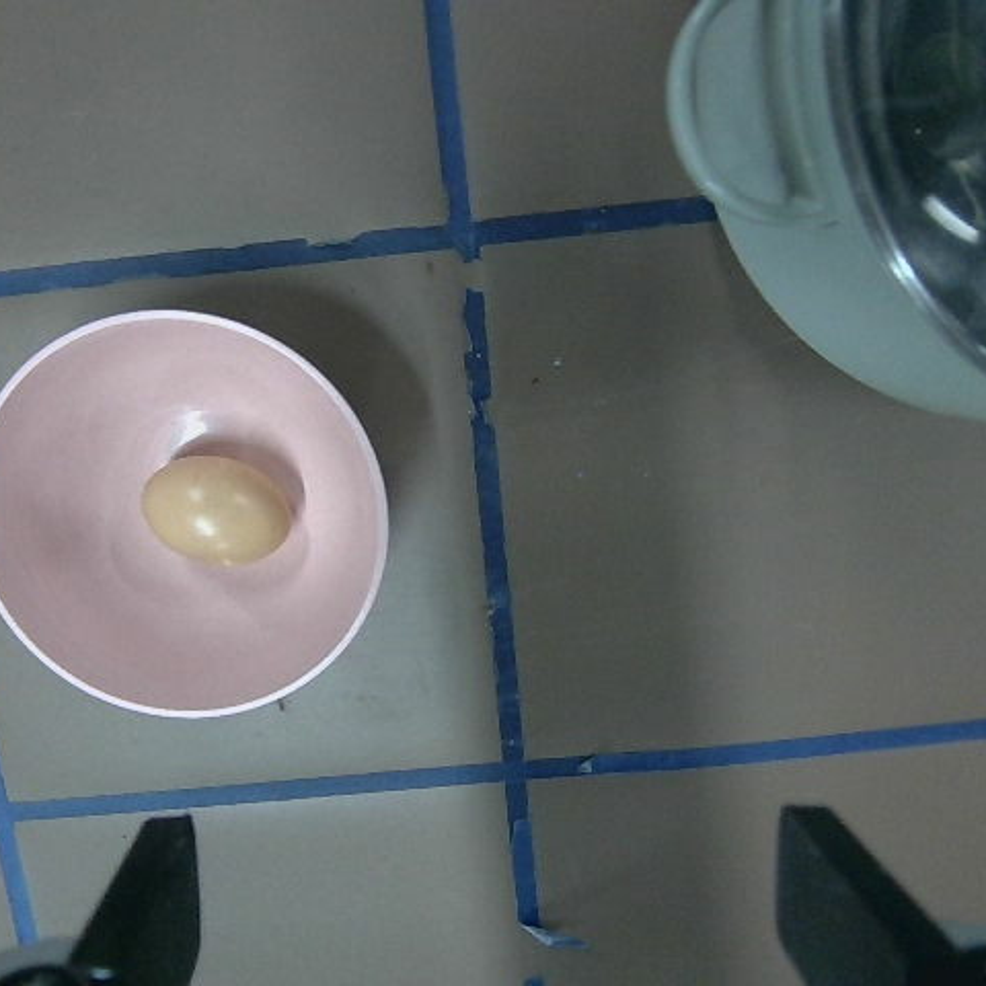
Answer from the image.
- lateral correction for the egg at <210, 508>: left
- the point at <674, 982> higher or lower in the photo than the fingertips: lower
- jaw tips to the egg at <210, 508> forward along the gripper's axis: 21.4 cm
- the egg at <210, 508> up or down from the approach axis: up
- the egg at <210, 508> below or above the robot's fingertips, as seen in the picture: above
